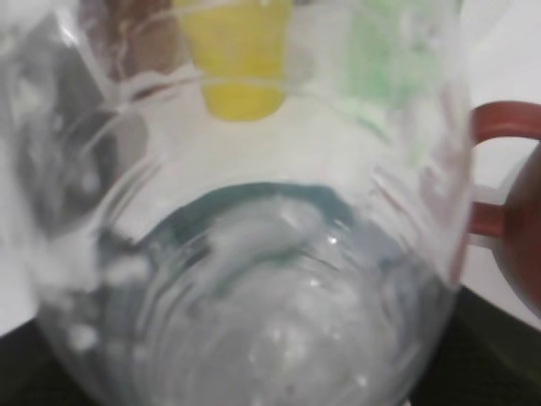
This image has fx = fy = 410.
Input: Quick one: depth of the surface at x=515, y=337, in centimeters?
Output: Depth: 7.2 centimeters.
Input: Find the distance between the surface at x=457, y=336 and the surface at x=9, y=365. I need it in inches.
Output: Around 3.0 inches.
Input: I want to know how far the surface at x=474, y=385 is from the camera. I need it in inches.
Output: 2.7 inches, roughly.
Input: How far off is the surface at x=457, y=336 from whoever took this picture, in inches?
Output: About 3.0 inches.
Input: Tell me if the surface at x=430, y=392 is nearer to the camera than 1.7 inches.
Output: no
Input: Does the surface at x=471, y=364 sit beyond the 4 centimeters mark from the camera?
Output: yes
